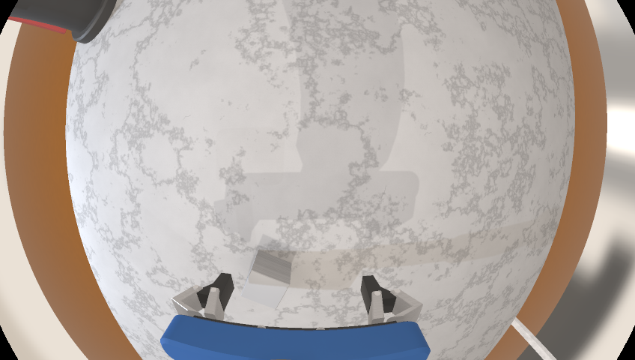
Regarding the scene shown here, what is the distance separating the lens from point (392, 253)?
210 mm

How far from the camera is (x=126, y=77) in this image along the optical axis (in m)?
0.152

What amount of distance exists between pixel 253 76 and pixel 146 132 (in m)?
0.125

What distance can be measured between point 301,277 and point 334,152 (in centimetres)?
13.1

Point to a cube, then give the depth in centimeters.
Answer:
[267,280], 16.8 centimeters

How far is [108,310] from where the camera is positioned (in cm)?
106.0

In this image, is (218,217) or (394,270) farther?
(394,270)

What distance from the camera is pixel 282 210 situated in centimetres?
19.3

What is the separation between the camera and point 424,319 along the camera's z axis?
0.791 feet

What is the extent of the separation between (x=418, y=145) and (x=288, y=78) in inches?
5.18

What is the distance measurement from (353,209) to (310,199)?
4.0 centimetres

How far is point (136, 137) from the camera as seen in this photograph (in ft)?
0.551

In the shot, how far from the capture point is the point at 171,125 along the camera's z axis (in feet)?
0.555

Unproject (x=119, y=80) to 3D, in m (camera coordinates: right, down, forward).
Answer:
(-0.220, -0.110, 0.151)

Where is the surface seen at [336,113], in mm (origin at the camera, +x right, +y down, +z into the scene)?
(16, -56, 177)

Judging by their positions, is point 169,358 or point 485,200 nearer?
point 485,200

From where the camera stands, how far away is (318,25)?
15.9 cm

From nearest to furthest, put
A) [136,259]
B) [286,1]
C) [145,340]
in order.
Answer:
[286,1] < [136,259] < [145,340]
